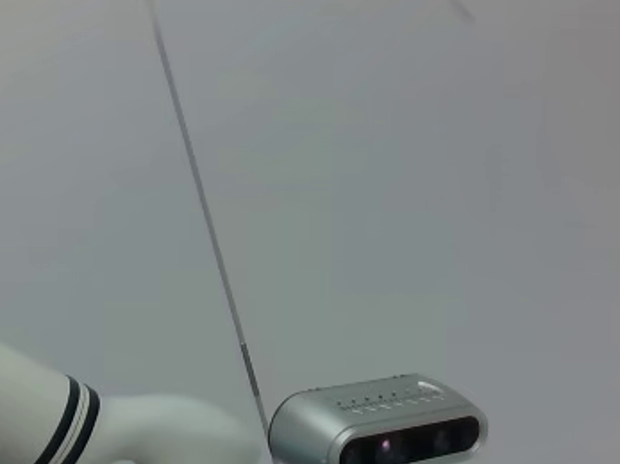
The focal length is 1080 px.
**What's the camera's distance to the surface at column 574, row 457?**
approx. 89.9 centimetres

**Estimate depth: the surface at column 603, row 84.**
approx. 90.3 centimetres

**For the log: distance between the surface at column 588, row 247 and the surface at column 197, row 302?**
approx. 32.2 centimetres

**Estimate how far from the lens the surface at column 197, row 302 is.**
approx. 83.5 centimetres

**the depth at the surface at column 86, row 97?**
approx. 81.8 centimetres

